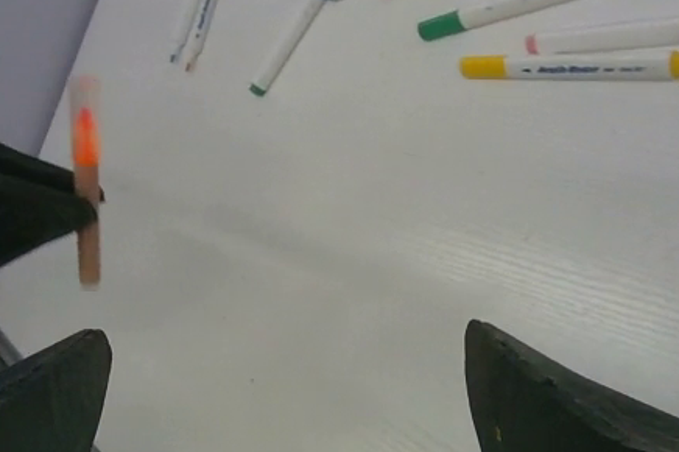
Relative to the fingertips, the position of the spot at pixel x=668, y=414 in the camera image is lower.
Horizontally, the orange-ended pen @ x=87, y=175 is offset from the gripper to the left.
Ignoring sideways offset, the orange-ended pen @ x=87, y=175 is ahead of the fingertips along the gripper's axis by 0.128 m.
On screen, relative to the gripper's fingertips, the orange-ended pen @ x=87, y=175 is higher.
